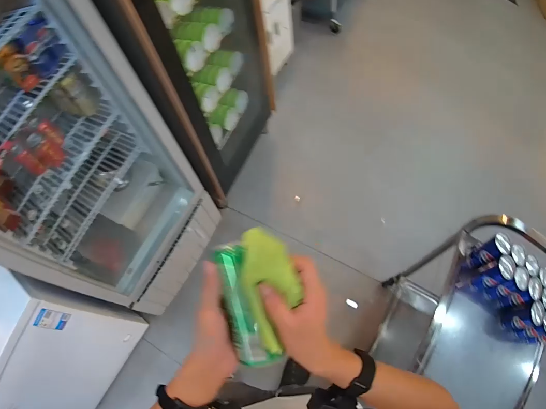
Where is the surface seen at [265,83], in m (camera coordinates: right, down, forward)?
(-0.022, -0.579, 1.450)

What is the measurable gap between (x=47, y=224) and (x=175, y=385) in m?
0.831

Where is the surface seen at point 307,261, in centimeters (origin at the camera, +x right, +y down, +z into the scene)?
(3.7, 6.0, 33.6)

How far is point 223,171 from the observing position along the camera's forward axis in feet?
4.483

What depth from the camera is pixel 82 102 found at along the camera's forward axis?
0.747m

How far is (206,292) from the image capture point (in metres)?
0.333

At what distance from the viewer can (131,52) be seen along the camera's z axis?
65.1 cm

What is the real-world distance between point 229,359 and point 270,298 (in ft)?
0.293

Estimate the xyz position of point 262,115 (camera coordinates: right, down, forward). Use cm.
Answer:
(-4.2, -44.2, 153.7)

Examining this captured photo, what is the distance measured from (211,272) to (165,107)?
26.04 inches

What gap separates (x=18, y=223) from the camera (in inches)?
26.85

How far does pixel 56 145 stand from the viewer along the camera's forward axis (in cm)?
73.6

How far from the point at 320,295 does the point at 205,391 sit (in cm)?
17.3

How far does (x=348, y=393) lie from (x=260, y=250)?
0.710ft

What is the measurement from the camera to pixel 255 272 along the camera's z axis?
32.0 cm

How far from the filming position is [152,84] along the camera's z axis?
759 mm

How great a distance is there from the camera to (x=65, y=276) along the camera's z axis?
0.817 meters
